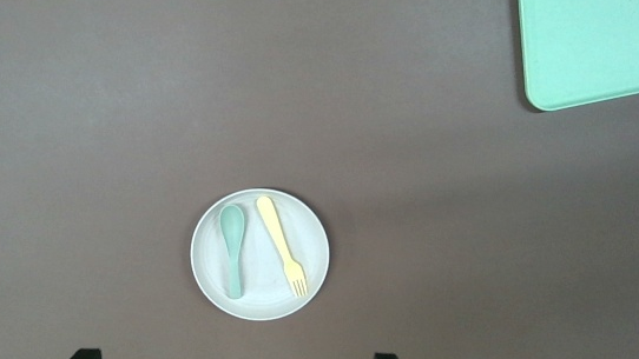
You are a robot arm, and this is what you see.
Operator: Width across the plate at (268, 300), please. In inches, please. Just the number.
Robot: 7.9
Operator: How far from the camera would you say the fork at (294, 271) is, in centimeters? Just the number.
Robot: 67.5
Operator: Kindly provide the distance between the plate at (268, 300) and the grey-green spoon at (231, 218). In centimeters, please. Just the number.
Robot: 13.9
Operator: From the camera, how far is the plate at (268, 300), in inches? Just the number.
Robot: 27.1
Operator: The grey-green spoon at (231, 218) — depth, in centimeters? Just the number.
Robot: 65.7
